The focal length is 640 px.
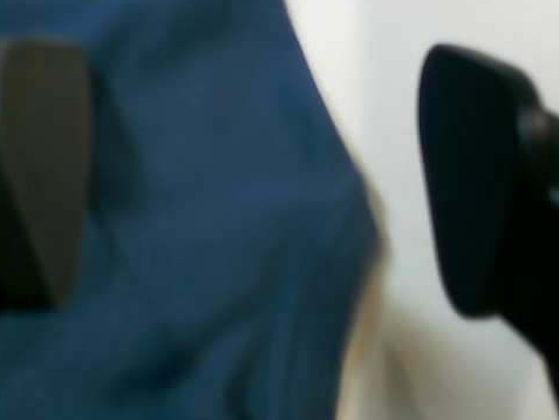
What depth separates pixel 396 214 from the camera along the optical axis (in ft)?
0.78

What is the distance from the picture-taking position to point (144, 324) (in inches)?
8.24

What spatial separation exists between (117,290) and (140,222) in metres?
0.02

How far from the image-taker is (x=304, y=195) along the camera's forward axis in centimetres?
22.6

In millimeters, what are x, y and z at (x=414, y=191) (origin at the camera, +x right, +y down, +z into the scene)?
(49, -7, 240)

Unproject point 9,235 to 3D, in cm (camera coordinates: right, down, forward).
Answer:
(-3.5, 0.3, 8.2)

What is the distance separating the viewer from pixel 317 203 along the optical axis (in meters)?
0.23

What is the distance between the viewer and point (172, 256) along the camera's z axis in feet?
0.70

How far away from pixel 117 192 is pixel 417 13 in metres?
0.13

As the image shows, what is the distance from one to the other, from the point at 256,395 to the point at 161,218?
66mm

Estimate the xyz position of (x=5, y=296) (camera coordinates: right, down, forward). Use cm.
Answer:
(-3.7, 1.2, 8.8)

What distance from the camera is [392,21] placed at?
0.24 m

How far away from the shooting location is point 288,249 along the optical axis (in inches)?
8.81

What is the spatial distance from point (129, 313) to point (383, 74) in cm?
12.4

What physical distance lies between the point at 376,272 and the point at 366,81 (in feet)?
0.23

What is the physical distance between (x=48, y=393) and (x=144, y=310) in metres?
0.04

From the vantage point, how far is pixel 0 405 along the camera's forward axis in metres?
0.20

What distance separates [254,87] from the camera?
0.22 m
